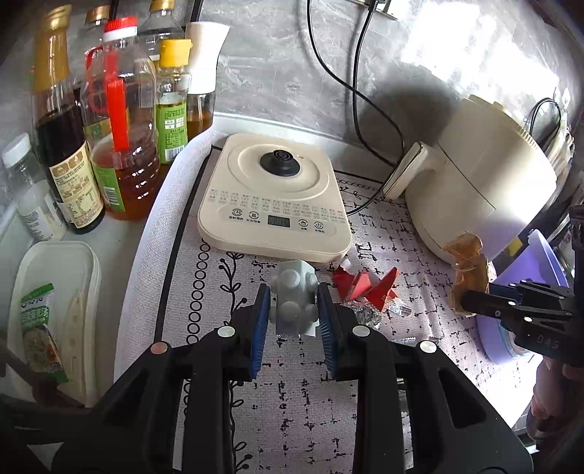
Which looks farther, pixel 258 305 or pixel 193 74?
pixel 193 74

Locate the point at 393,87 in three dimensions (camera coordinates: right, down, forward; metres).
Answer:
(0.172, -0.247, 0.293)

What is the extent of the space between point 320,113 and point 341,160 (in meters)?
0.10

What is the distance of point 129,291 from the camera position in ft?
0.45

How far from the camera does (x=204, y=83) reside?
227 mm

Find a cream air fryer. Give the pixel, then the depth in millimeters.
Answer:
(474,182), 223 millimeters

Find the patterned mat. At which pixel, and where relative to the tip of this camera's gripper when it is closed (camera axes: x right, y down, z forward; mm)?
[292,401], offset (1, 104, 18)

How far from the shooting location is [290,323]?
110mm

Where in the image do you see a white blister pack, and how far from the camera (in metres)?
(294, 302), 0.111 metres

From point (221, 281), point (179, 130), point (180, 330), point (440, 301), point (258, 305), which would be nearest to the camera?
point (258, 305)

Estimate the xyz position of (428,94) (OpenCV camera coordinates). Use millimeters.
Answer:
(249, -253, 293)

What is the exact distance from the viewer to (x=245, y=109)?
0.32 m

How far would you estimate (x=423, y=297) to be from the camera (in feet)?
0.84

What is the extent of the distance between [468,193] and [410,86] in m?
0.21

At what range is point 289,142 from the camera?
1.163 feet

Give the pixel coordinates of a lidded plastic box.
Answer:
(54, 310)

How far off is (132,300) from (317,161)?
30.6cm

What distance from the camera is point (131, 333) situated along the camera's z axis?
130 millimetres

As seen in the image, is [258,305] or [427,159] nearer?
[258,305]

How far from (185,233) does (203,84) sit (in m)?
0.19

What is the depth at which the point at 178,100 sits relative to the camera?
20.3cm
